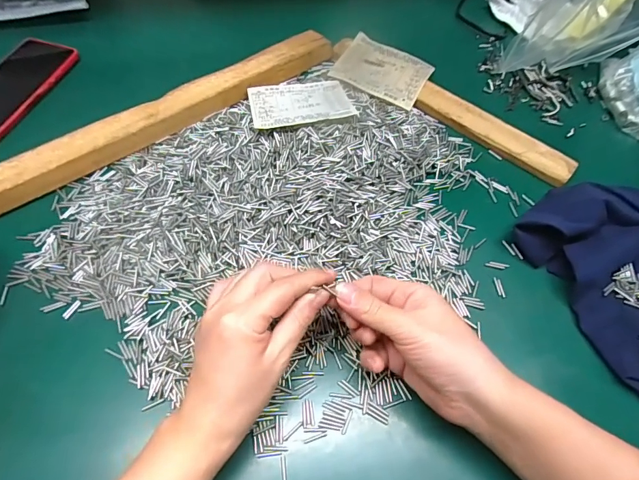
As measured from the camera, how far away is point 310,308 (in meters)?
0.27

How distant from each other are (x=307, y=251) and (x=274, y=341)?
0.13m

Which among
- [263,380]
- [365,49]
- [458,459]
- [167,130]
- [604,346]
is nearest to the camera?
[263,380]

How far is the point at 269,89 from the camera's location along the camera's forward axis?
46.4 centimetres

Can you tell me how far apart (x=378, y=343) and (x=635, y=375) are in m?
0.21

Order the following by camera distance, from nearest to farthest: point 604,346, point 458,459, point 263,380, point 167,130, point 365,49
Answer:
1. point 263,380
2. point 458,459
3. point 604,346
4. point 167,130
5. point 365,49

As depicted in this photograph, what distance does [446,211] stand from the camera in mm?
404

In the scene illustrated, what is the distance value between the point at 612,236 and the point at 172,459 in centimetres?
39.1

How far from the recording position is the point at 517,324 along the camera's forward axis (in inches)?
13.87

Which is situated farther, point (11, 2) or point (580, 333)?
point (11, 2)

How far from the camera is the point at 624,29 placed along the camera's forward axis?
1.552 ft

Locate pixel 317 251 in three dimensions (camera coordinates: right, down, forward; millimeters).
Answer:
(-2, 11, 371)

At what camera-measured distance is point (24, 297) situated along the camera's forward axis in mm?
347

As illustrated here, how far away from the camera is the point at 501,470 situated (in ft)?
0.93

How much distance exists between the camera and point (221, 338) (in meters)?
0.24

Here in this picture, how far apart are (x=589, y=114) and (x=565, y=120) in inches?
1.34

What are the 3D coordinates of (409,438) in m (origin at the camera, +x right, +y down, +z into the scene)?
(0.067, 0.148, 0.298)

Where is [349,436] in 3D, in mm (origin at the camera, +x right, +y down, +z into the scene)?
(23, 147, 299)

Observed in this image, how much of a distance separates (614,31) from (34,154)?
2.147 feet

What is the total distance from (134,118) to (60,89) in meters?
0.24

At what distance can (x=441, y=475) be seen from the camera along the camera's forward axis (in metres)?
0.29

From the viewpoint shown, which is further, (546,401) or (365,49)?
(365,49)

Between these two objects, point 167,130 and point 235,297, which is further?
point 167,130
